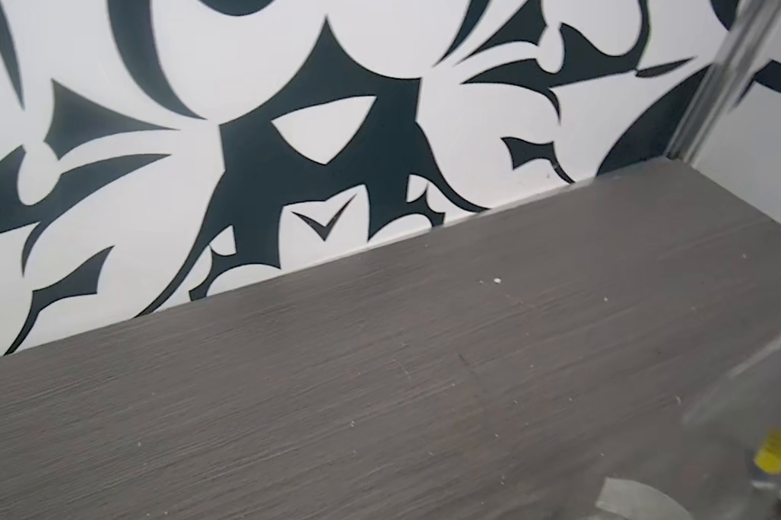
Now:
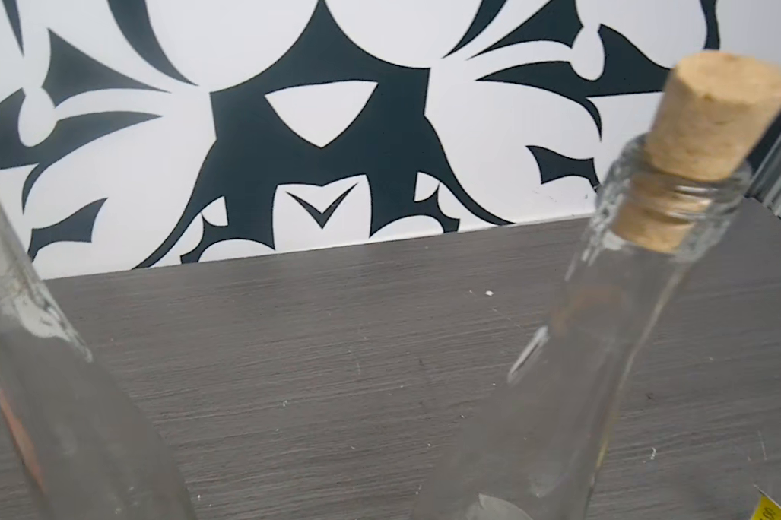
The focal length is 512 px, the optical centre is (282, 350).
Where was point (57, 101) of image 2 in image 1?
[60, 153]
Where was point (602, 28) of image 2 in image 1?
[562, 26]
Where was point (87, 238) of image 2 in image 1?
[92, 290]
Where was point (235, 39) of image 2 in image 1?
[243, 69]
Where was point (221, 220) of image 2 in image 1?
[229, 248]
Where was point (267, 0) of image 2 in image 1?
[274, 28]
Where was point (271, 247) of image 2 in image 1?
[278, 268]
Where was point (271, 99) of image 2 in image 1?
[278, 123]
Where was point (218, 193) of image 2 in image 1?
[226, 223]
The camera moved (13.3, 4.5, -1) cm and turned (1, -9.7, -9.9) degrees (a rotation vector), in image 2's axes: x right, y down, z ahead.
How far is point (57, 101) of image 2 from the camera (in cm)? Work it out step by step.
Match in image 1: (60, 153)
Lens distortion: small, but non-square pixels can throw off triangulation
Depth by eye: about 50.7 cm
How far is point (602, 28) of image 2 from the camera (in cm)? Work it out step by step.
Match in image 1: (562, 26)
Lens distortion: small, but non-square pixels can throw off triangulation
Depth by eye: about 52.7 cm
